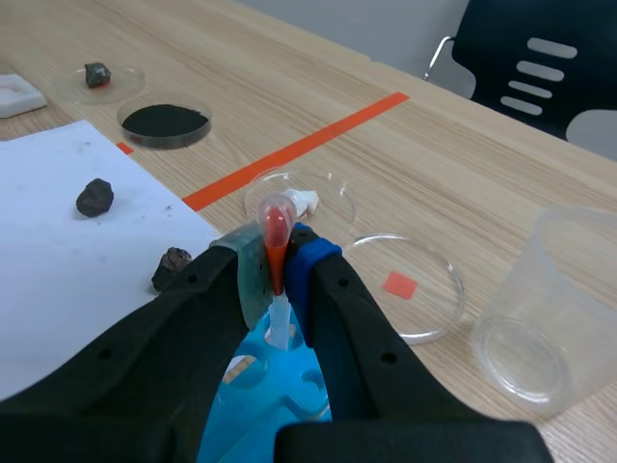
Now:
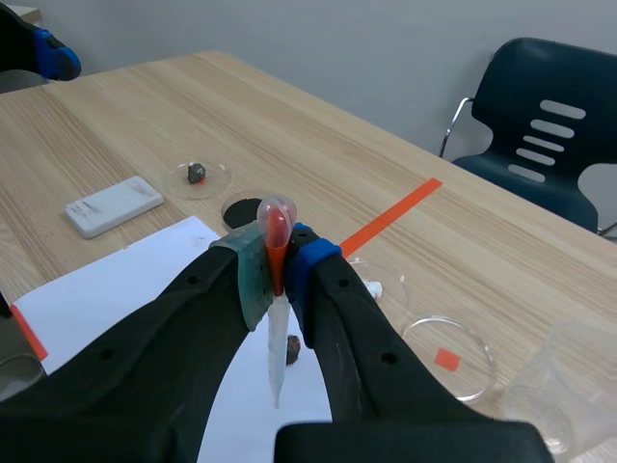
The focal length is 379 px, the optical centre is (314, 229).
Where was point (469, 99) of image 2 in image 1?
[451, 38]
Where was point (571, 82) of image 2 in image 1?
[562, 15]
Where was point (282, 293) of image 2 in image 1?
on the gripper
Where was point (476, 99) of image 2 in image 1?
[458, 38]
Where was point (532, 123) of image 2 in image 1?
[518, 66]
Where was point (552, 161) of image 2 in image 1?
[539, 110]
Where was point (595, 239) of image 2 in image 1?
[592, 158]
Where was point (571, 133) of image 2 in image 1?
[560, 76]
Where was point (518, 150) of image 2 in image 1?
[502, 99]
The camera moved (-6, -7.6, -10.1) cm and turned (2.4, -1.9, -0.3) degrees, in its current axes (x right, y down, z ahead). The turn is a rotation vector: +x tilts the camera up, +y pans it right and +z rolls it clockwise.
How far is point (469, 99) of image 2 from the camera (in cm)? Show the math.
Same point in image 1: (451, 38)
Lens distortion: small
Without the rotation = (451, 38) rotated by (-2.4, 1.9, 0.3) degrees = (463, 56)
Parallax in y = 56 − 99 = -43 px
Pixels from centre = 56 − 229 = -173 px
Depth = (focal length × move down − pixels from centre × move ahead) / parallax = (379 × (-7.6) − (-173) × (-10.1)) / (-43) = (-2880.4 − 1747.3) / (-43) = -4627.7 / (-43) = 107.6 cm
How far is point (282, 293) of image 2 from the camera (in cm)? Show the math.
Same point in image 1: it moves with the camera, so can't triangulate
Estimated depth ≈ 12.3 cm
